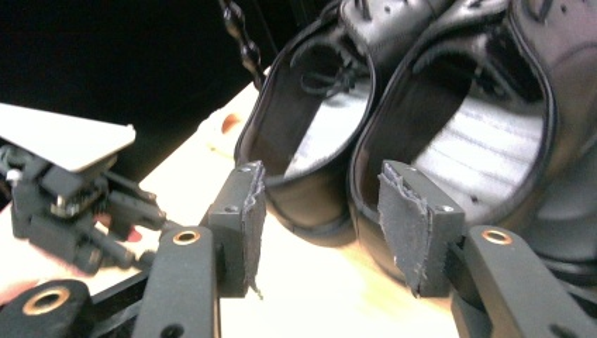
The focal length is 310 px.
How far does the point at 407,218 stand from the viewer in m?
0.08

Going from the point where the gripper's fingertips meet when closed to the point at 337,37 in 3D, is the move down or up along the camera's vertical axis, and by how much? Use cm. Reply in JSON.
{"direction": "up", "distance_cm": 8.8}

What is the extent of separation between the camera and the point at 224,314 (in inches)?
12.80

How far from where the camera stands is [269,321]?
1.004ft

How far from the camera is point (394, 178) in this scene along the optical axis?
0.302 ft

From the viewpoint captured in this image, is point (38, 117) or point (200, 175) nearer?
point (38, 117)

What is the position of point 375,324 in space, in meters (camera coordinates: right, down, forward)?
(0.070, 0.140, 0.274)

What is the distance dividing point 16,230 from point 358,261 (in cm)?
28.1

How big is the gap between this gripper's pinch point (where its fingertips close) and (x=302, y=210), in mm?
87

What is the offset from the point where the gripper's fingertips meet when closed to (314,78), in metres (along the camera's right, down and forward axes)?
(0.003, -0.072, 0.108)

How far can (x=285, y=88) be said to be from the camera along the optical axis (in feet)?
0.71

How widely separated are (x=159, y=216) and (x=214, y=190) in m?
0.18

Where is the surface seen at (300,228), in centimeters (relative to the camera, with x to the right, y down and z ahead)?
(0.2, 4.1, 21.0)

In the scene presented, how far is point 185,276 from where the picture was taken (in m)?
0.06

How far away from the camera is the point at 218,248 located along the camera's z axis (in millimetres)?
70

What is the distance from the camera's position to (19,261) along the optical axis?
8.11 inches

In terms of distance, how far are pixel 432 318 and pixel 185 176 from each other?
1.306ft

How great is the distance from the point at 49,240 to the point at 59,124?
80 mm

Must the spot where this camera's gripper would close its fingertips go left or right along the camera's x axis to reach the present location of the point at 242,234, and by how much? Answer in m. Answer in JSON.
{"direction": "left", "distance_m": 0.021}

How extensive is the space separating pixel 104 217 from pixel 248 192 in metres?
0.24

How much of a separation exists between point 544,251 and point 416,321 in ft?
0.43

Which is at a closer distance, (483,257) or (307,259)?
(483,257)

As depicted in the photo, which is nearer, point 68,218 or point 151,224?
point 68,218

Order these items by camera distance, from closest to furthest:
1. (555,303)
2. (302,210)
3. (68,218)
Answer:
(555,303) → (302,210) → (68,218)

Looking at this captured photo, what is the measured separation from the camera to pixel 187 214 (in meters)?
0.44

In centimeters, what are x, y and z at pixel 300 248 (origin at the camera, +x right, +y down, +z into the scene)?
(0.3, 9.1, 34.7)

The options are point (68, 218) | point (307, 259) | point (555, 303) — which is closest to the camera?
point (555, 303)
